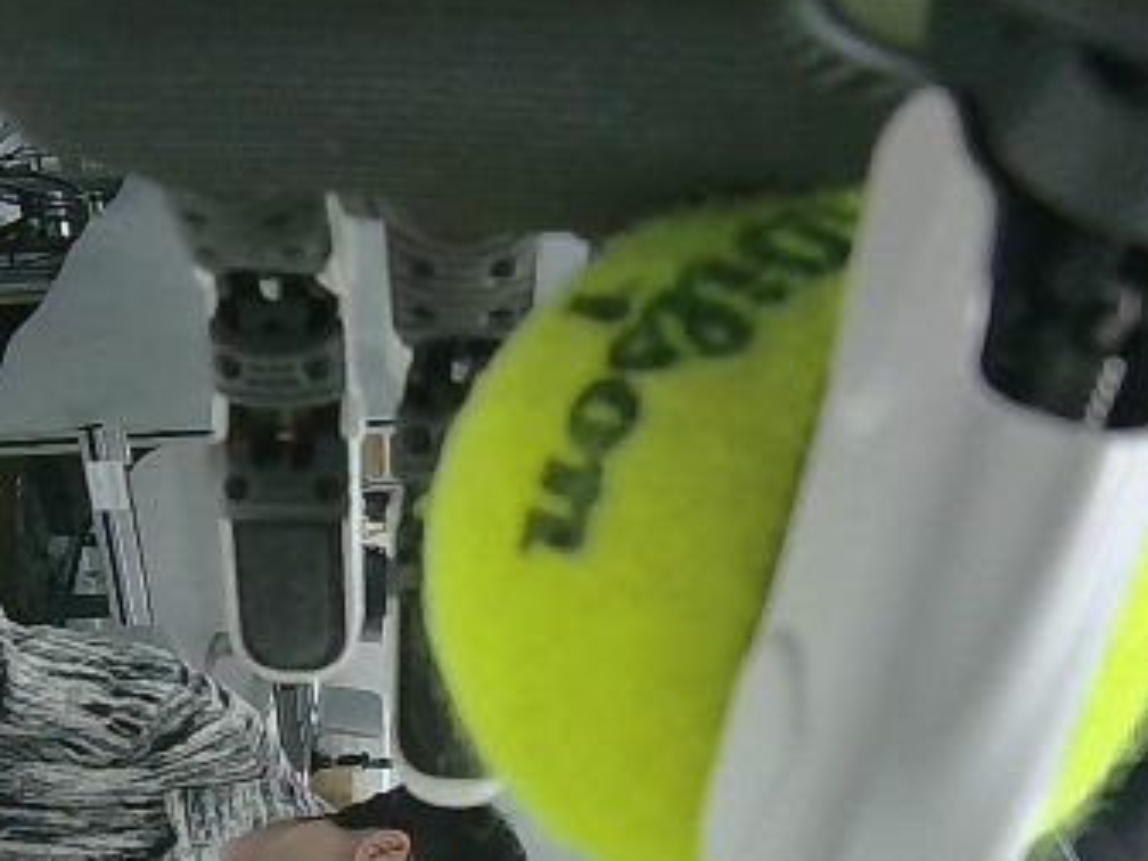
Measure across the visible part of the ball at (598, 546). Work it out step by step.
Actual size ≈ 4.7 cm
Opposite edges: (527, 812), (687, 215)
Apparent size = √((687 - 527)² + (812 - 215)²) = 618 px
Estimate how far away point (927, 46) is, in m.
0.084
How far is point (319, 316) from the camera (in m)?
0.180
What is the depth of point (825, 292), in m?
0.105
